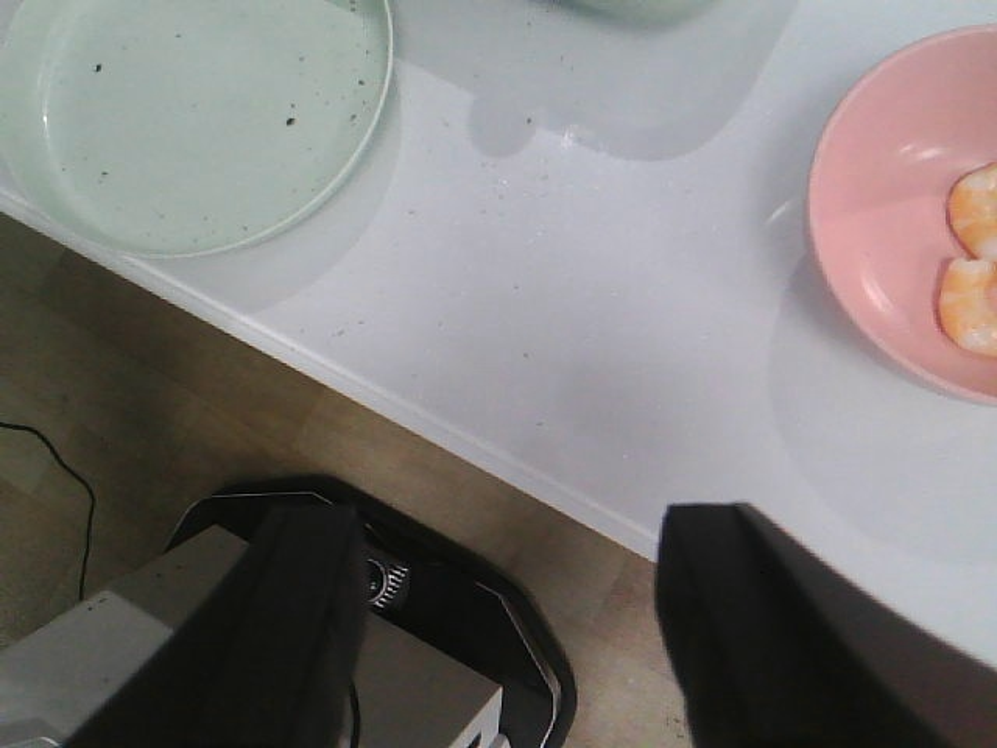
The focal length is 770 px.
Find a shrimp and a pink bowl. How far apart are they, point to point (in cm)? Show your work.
Shrimp: pixel (974, 194), depth ≈ 30.1 cm
Pink bowl: pixel (915, 125), depth ≈ 29.5 cm
Gap in the image plane ≈ 3.6 cm
Depth gap = 30.1 - 29.5 = 0.6 cm
Distance = √(gap in the image plane² + depth gap²) = √(3.6² + 0.6²) = 3.6 cm
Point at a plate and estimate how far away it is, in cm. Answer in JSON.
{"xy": [175, 128], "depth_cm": 35.6}
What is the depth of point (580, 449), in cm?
31.2
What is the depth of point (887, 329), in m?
0.298
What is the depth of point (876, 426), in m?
0.302
